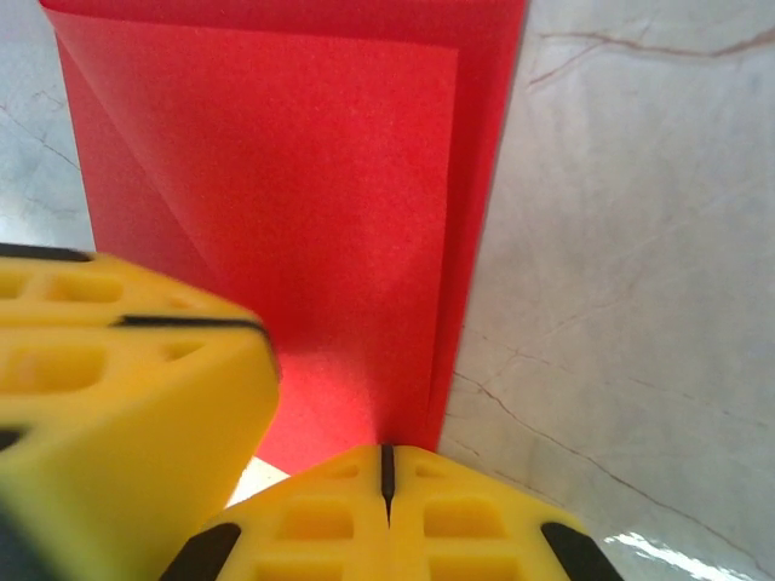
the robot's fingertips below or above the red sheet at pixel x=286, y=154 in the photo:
below
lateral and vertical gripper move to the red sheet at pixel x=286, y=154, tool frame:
left: 1.7 centimetres, up: 5.9 centimetres
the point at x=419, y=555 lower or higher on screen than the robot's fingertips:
lower
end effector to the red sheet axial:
0.9 centimetres
